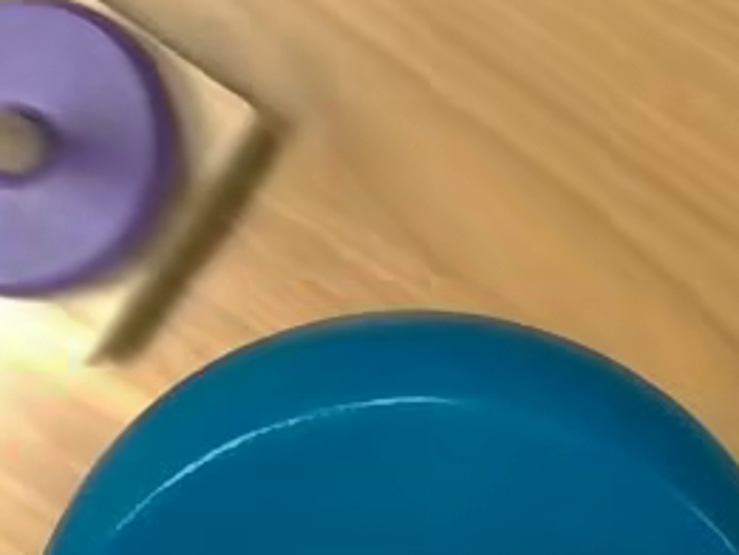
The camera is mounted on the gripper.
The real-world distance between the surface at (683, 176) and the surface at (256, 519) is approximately 24.3 centimetres.
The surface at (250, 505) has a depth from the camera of 8.7 centimetres.
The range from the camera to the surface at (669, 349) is 30.6 centimetres.
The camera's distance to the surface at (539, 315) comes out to 30.9 centimetres.
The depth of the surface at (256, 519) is 8.7 centimetres.
